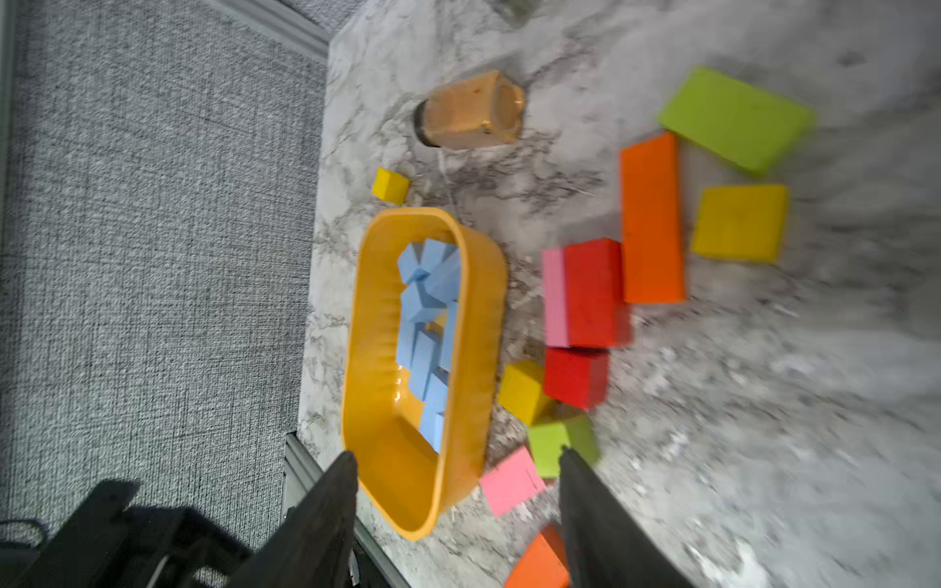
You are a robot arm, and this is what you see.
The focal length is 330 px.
Looking from the bottom of the picture upward, is the matte light-blue rectangular block at x=426, y=356 seen earlier than the blue block at x=409, y=258?
yes
Looking through the wrist camera, on which side of the gripper would you find the blue block at x=409, y=258: right or left?
left
